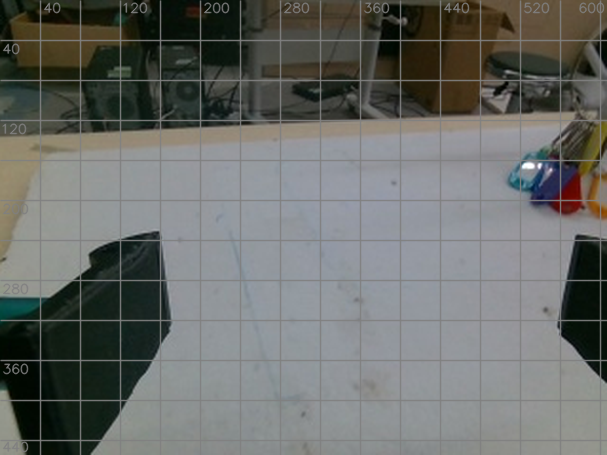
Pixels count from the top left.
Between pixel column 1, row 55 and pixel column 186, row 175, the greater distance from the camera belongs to pixel column 1, row 55.
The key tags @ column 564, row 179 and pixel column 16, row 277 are 40.0 cm apart.
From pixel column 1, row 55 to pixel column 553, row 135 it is 289.0 cm.
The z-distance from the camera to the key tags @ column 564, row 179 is 33.5 cm.
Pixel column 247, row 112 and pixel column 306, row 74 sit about 75.1 cm from each other.
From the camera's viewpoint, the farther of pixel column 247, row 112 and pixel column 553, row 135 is pixel column 247, row 112.
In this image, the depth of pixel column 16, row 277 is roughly 23.8 cm.
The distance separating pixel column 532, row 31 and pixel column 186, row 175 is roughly 296.8 cm.
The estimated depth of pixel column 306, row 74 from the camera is 249.7 cm.
